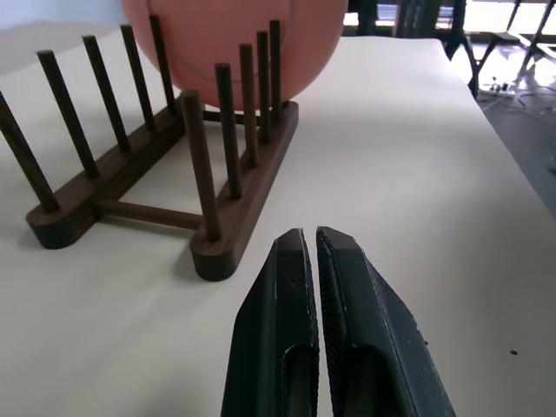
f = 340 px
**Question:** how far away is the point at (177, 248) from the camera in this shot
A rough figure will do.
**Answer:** 21 centimeters

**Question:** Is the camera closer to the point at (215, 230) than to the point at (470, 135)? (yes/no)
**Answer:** Yes

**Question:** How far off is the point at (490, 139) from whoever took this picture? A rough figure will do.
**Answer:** 32 centimeters

